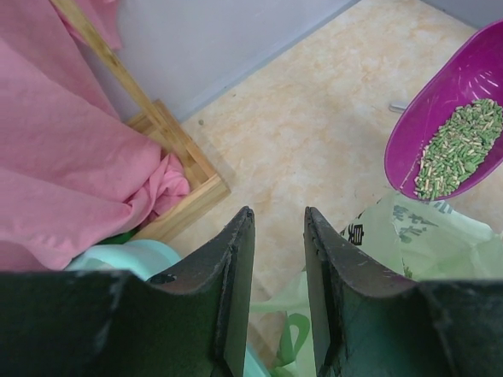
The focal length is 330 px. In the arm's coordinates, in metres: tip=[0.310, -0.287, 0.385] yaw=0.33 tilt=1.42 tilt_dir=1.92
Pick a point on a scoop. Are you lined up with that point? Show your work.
Scoop: at (500, 65)
Spot straight below the gripper: (328, 322)
Gap right in the image ~ 0.128 m
Gap up in the image ~ 0.093 m
Image right, in the arm's axes = (cos(yaw), sin(yaw)) = (cos(0.33), sin(0.33)) = (0.946, 0.324)
Image up, in the arm's axes = (-sin(yaw), cos(yaw)) = (-0.324, 0.946)
Move = gap right * image right + gap up * image up = 0.128 * (0.946, 0.324) + 0.093 * (-0.324, 0.946) = (0.091, 0.129) m
Target = tip + move = (0.310, -0.287) + (0.091, 0.129) = (0.401, -0.158) m
Distance to move = sqrt(0.091**2 + 0.129**2) = 0.158 m
Lined up (within 0.02 m)? 0.158 >= 0.02, so no
